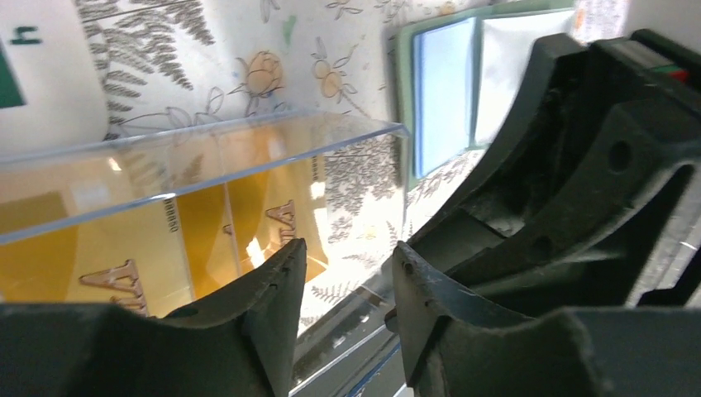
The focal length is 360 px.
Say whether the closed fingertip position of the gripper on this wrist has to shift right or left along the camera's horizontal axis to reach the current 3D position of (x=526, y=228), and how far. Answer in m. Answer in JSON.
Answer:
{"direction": "right", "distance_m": 0.057}

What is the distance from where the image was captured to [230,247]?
15.1 cm

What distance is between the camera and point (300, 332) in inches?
8.84

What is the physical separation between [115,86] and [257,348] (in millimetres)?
103

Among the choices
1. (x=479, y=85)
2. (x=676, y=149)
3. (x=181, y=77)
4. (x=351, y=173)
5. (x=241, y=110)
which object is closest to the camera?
(x=676, y=149)

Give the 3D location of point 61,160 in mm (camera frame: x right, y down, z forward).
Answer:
(-96, -14, 115)

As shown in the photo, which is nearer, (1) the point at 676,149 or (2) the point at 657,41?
(1) the point at 676,149

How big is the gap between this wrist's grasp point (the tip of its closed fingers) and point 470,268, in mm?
50

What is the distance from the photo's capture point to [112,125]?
0.122 m

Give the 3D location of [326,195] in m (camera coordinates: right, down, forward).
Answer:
(-0.015, -0.004, 0.204)

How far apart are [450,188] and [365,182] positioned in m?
0.107

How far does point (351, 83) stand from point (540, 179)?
107 mm

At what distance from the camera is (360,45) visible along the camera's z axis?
0.615ft

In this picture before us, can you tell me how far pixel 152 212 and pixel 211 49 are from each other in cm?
6.6

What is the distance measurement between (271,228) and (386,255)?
0.118m

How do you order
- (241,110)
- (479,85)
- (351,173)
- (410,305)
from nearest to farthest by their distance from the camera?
(410,305)
(241,110)
(351,173)
(479,85)

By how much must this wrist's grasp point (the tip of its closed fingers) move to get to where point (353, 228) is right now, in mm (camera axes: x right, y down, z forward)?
(3, -2, 80)

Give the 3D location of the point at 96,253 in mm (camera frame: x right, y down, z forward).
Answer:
(-83, 17, 114)

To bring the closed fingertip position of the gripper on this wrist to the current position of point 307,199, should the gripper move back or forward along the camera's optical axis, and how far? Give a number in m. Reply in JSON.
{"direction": "forward", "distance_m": 0.045}

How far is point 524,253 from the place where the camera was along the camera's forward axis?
0.363 feet

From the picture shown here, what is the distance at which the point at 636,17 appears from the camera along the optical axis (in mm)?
516

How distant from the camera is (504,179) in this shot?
13.6cm

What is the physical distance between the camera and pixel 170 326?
0.042 m

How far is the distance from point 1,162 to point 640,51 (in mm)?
191

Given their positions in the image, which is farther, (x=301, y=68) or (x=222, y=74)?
(x=301, y=68)

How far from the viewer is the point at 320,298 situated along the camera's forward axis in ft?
0.743

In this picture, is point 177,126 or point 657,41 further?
point 177,126
